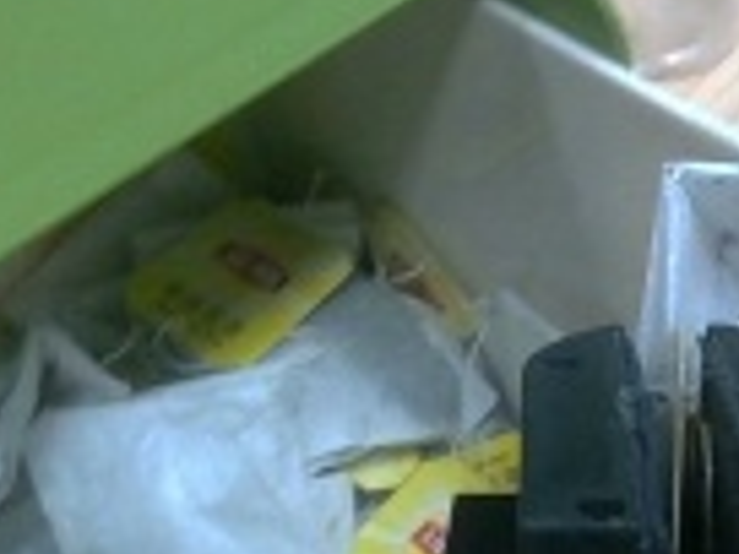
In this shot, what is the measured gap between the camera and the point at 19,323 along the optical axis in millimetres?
183

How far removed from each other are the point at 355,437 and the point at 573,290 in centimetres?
4.1

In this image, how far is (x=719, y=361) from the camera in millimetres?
101

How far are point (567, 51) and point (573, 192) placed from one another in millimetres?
24

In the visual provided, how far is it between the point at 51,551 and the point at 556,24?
0.110 m

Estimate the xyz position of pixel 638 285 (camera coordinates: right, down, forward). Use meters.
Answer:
(0.039, 0.001, 0.169)

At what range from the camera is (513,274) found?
7.67 inches

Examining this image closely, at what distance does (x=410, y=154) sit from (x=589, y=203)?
41 millimetres

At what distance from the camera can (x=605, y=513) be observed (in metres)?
0.079

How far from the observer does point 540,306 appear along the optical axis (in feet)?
0.636

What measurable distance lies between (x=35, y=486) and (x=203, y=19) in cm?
8.2

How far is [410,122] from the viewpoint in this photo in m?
0.192

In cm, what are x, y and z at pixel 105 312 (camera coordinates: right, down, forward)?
(-4.3, 0.6, 20.8)

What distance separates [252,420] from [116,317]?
0.148 feet

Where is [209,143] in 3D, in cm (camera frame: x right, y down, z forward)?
(-2.9, -2.5, 23.7)

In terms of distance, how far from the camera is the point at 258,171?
9.48 inches

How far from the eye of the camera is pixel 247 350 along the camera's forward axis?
0.198 m

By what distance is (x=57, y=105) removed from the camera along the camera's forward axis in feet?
0.478
